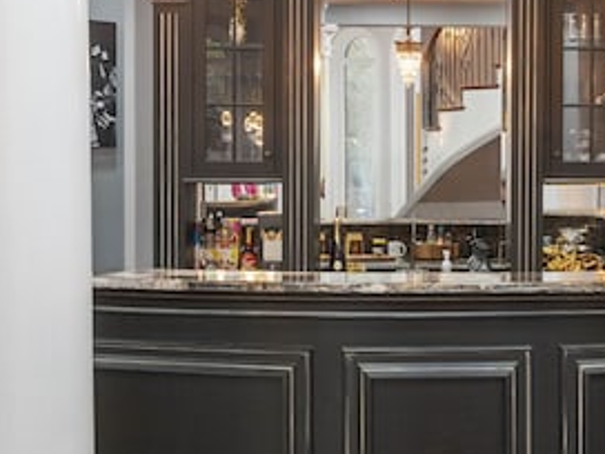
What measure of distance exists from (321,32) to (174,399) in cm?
259

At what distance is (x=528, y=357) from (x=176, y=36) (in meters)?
2.94

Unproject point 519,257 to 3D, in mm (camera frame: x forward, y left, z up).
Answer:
(5203, -1098, -153)

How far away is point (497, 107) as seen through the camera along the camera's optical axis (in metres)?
5.24

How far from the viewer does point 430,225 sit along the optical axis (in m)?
5.30

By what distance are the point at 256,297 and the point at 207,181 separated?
232cm

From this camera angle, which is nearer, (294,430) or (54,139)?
(54,139)

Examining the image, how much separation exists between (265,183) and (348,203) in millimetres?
438

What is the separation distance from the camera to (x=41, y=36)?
184 centimetres

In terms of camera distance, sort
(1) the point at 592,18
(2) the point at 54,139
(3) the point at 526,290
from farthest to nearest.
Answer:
(1) the point at 592,18, (3) the point at 526,290, (2) the point at 54,139

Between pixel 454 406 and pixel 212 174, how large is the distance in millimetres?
2574

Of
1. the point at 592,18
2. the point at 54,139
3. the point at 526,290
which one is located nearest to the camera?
the point at 54,139

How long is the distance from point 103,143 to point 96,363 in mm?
3110

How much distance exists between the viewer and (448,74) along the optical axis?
5.26 m

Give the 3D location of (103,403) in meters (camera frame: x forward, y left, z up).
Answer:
(3.30, 0.60, -0.54)

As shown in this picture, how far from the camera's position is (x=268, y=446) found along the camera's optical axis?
3.16 metres

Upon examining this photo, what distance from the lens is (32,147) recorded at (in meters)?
1.86

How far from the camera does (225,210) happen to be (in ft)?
18.0

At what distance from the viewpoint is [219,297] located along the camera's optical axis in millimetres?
3142

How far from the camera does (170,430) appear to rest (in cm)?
324

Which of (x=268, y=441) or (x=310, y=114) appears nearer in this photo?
(x=268, y=441)

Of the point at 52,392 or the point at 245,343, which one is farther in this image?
the point at 245,343

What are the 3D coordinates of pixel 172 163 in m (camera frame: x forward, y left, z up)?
(5.36, 0.65, 0.32)
